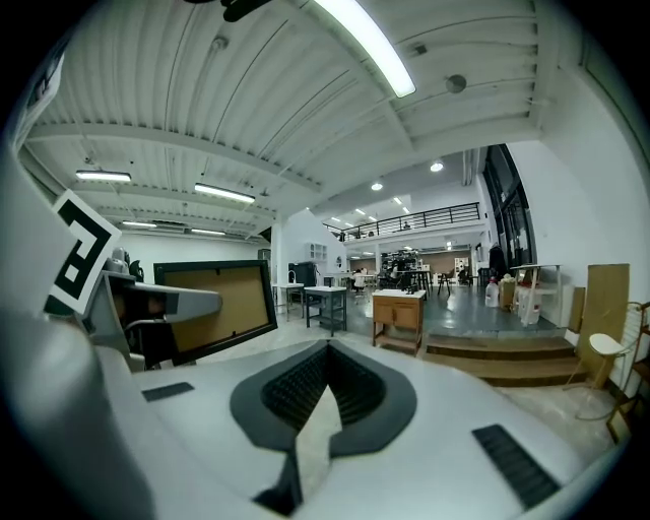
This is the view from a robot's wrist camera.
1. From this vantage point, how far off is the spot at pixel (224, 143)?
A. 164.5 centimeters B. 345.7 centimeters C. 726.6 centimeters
A
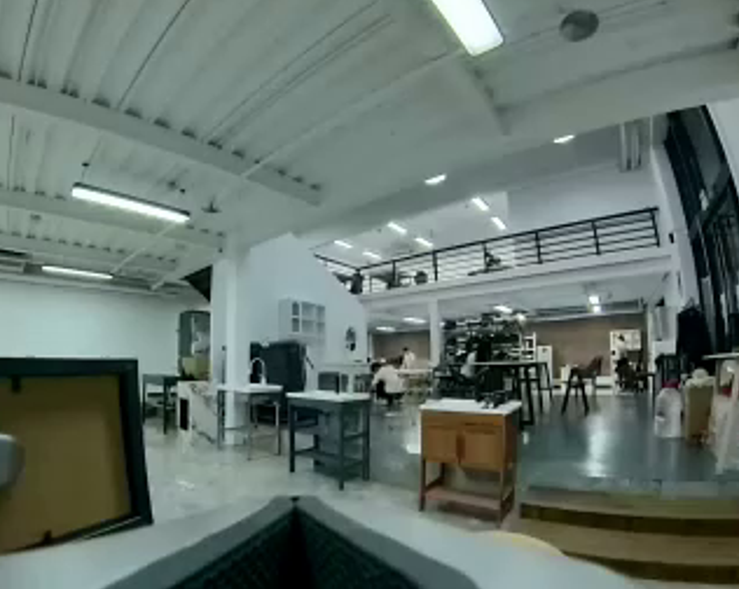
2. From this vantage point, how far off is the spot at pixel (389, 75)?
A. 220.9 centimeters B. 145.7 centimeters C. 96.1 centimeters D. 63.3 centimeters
A
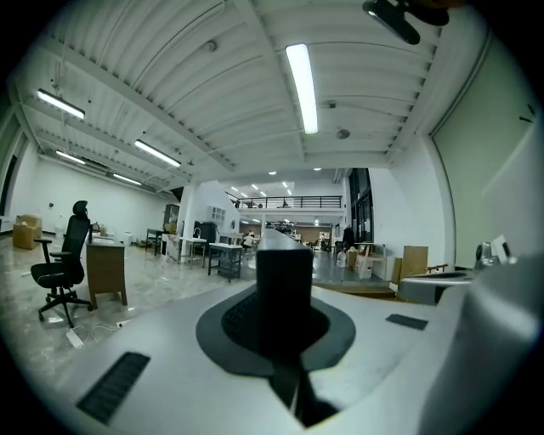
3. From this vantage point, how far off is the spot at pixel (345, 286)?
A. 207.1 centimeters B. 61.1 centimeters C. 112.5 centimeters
A
